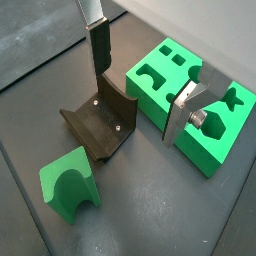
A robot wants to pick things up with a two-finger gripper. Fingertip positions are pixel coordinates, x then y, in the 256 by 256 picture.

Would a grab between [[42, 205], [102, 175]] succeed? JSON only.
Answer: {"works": true}

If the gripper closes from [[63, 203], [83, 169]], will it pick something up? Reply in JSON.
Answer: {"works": false, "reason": "too_narrow"}

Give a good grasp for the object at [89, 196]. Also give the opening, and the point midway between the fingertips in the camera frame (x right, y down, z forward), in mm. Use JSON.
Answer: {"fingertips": [[39, 200], [101, 167]], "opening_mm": 88, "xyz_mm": [-74, 58, 218]}

